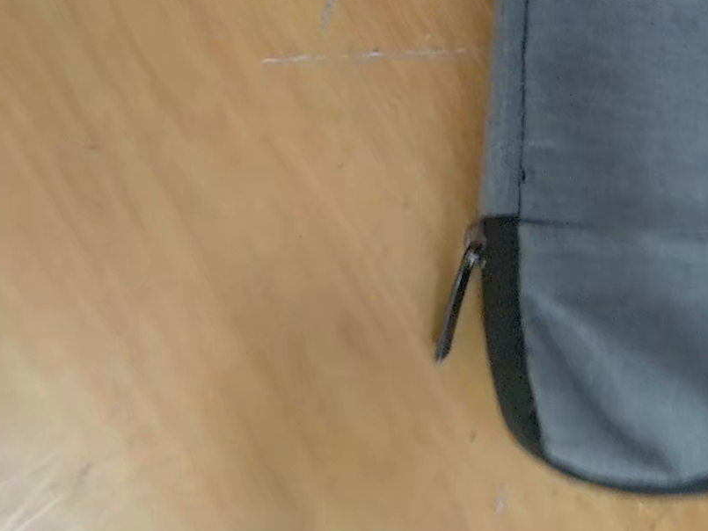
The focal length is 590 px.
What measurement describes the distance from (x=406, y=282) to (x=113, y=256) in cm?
8.4

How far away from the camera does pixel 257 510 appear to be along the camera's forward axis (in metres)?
0.175

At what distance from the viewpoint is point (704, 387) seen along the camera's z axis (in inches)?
6.71

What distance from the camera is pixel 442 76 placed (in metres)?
0.187

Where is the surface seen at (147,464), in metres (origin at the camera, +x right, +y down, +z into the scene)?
(-0.056, 0.051, 0.172)

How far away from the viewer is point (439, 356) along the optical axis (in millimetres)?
180

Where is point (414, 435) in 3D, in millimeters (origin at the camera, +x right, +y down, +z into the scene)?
(19, 48, 180)

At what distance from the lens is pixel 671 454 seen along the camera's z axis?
17.1 centimetres

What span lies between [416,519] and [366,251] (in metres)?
0.077

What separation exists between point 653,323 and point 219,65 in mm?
148

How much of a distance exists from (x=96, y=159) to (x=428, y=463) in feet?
0.417

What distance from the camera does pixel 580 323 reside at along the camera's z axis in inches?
6.45

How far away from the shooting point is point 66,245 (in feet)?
0.567

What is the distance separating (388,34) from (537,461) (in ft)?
0.448

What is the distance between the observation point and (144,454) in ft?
0.566

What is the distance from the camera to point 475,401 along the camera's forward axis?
0.598 ft

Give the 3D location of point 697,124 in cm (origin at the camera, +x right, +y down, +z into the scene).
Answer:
(10.3, -4.0, 16.5)

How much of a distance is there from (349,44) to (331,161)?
1.41 inches
